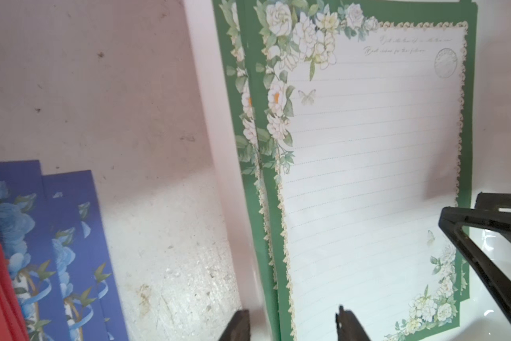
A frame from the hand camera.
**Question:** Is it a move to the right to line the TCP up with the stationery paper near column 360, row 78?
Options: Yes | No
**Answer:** Yes

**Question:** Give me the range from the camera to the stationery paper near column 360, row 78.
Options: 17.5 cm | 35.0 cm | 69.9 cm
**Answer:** 17.5 cm

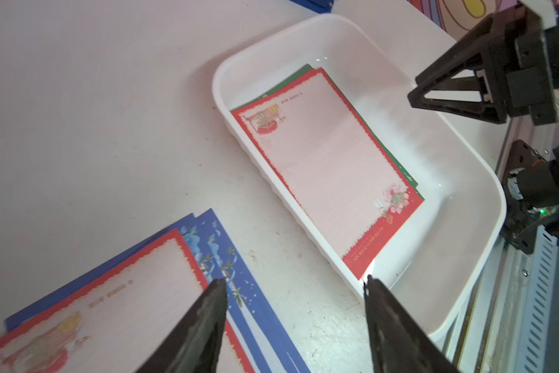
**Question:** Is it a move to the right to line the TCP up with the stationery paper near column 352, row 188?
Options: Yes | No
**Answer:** Yes

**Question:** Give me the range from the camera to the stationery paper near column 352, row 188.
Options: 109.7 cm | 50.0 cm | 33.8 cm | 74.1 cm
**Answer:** 33.8 cm

